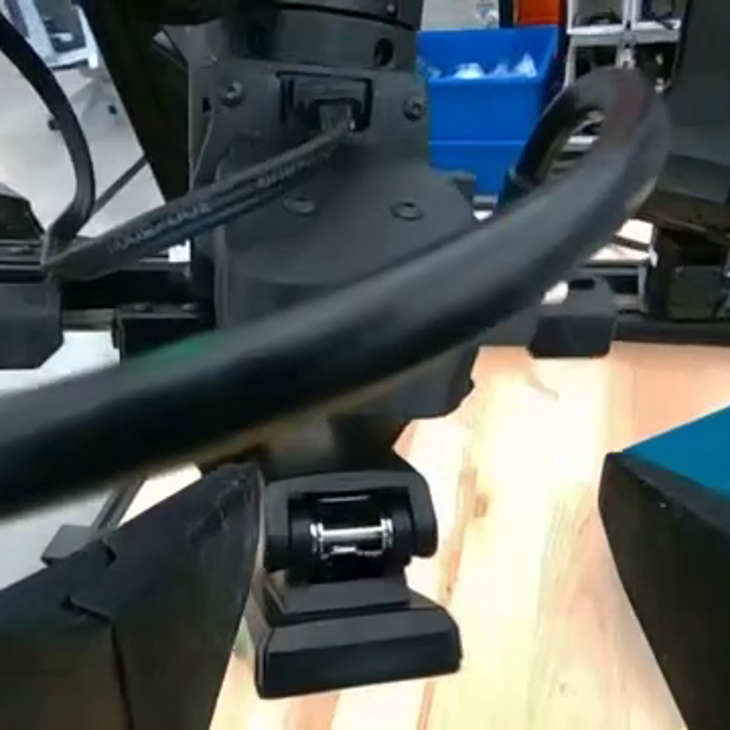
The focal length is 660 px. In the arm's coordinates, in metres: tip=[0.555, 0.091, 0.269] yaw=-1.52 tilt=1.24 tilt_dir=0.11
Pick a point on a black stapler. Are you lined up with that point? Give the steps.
Black stapler: at (345, 591)
Where the gripper would land if lowered straight down: (436, 519)
Gap right in the picture ~ -0.017 m
Gap up in the picture ~ -0.007 m
Picture right, in the arm's axes = (cos(yaw), sin(yaw)) = (cos(-1.52), sin(-1.52)) = (0.051, -0.999)
Picture up, in the arm's axes = (-sin(yaw), cos(yaw)) = (0.999, 0.051)
Move = gap right * picture right + gap up * picture up = -0.017 * (0.051, -0.999) + (-0.007) * (0.999, 0.051) = (-0.008, 0.017) m
Target = tip + move = (0.555, 0.091) + (-0.008, 0.017) = (0.547, 0.108) m
Length of the move = sqrt((-0.008)**2 + 0.017**2) = 0.019 m
Lined up (within 0.02 m)? 0.019 < 0.02, so yes
